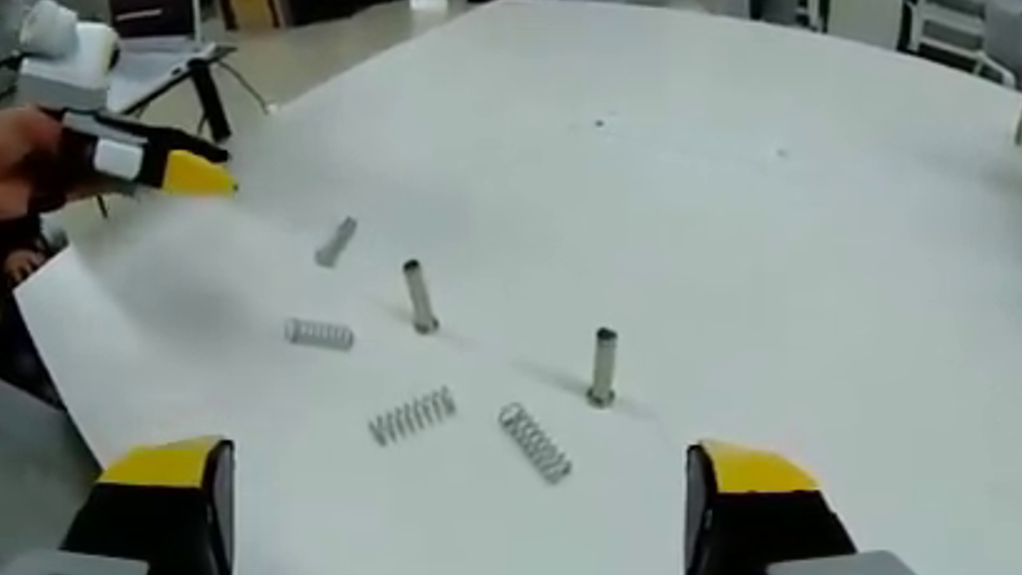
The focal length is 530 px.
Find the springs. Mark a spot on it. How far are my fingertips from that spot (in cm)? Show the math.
Where the fingertips would meet: pixel (464, 462), depth ≈ 12.5 cm
Springs: pixel (416, 416), depth ≈ 30.9 cm
Ahead = object depth - fingertip depth = 30.9 - 12.5 = 18.4 cm
Right of the fingertips ≈ -2.4 cm
Down from the fingertips ≈ 5.8 cm
Straight-line distance = √(ahead² + right² + down²) = √(18.4² + (-2.4)² + 5.8²) = 19.4 cm
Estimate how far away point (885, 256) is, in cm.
33.7
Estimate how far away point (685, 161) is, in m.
0.499
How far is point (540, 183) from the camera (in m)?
0.502
